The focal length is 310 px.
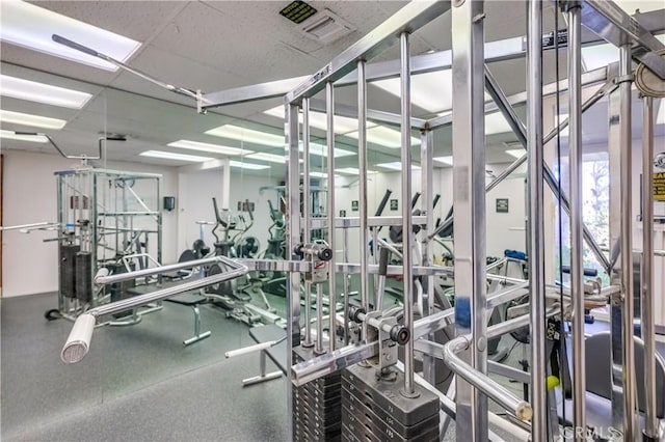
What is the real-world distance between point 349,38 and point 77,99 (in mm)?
2720

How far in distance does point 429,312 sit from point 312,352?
0.87 meters

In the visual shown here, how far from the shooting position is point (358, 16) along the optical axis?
1911 millimetres

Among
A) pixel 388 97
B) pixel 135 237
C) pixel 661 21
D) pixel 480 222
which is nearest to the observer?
pixel 480 222

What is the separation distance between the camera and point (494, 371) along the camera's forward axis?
1.15 meters

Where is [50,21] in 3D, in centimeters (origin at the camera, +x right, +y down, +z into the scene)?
(-180, -128, 201)

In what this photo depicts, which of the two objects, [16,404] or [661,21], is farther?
[16,404]

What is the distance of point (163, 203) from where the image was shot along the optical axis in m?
4.15

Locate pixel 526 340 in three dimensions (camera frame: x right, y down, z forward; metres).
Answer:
(0.98, 0.60, 1.59)

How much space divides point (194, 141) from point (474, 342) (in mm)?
4502

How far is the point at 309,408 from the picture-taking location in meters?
1.10

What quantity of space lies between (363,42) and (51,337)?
4.64 metres

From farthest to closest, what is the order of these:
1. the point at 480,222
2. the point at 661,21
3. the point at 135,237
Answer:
the point at 135,237, the point at 661,21, the point at 480,222

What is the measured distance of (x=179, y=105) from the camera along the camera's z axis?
10.9 feet

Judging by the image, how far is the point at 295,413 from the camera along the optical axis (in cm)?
122

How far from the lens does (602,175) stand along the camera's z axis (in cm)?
379

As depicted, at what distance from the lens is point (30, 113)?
3406mm

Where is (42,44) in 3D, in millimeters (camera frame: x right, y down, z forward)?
(-2048, -1249, 2221)

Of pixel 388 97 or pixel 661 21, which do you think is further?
pixel 388 97

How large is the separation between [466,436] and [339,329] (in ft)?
2.83

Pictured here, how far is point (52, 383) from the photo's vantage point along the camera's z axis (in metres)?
2.64

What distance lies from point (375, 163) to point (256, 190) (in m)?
1.68

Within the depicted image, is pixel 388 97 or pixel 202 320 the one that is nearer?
pixel 388 97
